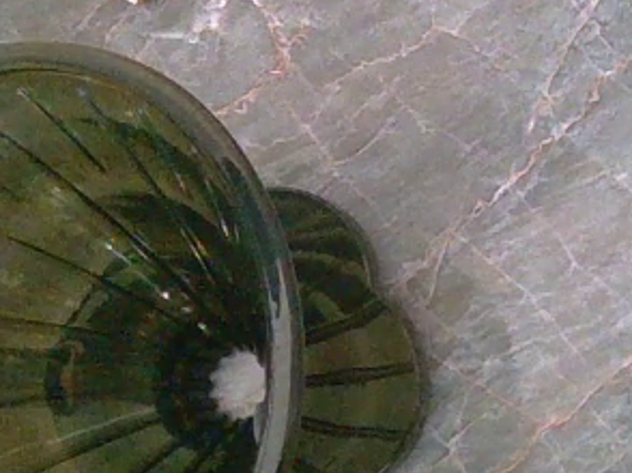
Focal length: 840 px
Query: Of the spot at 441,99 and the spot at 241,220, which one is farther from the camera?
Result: the spot at 441,99
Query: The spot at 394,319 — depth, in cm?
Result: about 19.3 cm
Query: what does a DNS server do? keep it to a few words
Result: Translates domain names to IP addresses
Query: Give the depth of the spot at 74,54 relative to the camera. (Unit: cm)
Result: about 13.9 cm
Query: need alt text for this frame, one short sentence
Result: A translucent ribbed cone-shaped vessel seen from above on a stone-look surface.
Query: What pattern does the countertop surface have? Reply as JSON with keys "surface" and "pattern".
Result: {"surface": "countertop", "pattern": "marble-like veining"}
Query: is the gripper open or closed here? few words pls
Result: Can't tell, no gripper visible
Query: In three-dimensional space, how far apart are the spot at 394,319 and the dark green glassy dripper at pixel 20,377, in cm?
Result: about 8.1 cm
